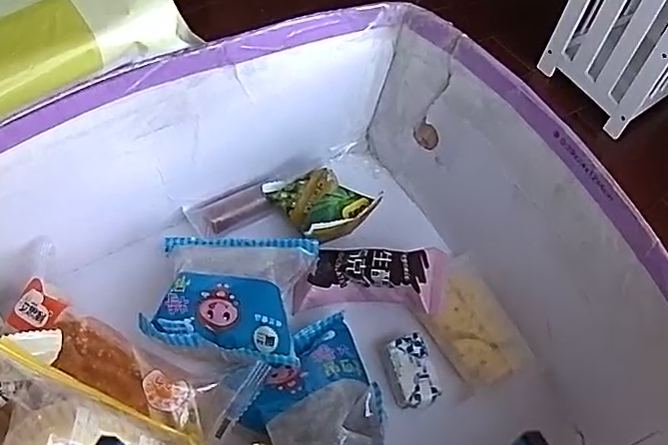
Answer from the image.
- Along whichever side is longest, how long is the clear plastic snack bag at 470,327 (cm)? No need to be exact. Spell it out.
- Six centimetres
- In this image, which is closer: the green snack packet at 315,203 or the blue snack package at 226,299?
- The blue snack package
